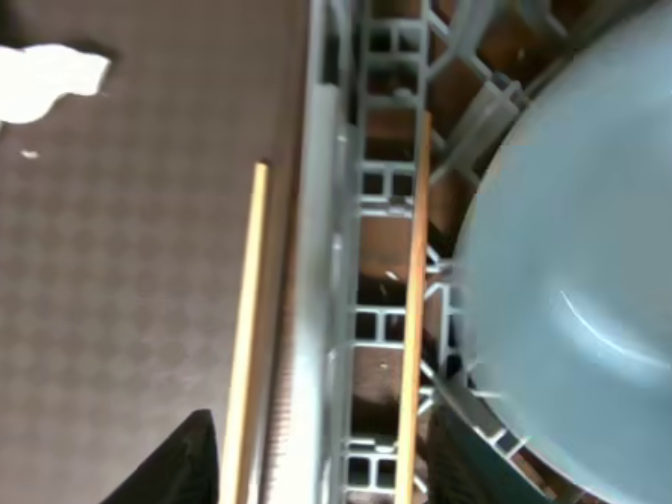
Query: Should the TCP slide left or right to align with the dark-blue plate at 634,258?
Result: right
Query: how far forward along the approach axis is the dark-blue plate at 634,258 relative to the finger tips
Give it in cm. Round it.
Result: 13 cm
